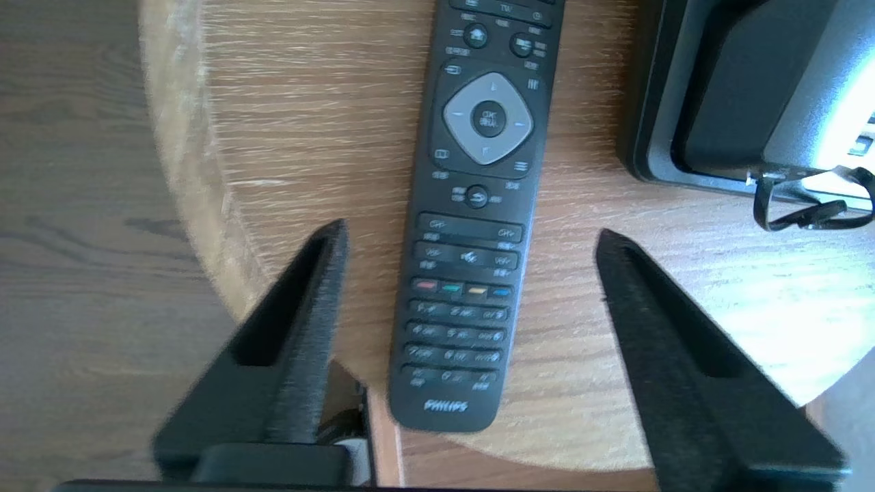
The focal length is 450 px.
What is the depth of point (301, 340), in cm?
8.4
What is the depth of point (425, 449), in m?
0.210
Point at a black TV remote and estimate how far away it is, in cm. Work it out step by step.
Pixel: (484, 113)
Edges: (409, 203), (532, 220)
Span in pixels = √((532 - 409)² + (220 - 203)²) = 124 px
True span ≈ 5.0 cm
Depth = focal length × true span / span in pixels = 450 × 5.0 / 124 = 18.1 cm
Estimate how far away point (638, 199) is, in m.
0.217
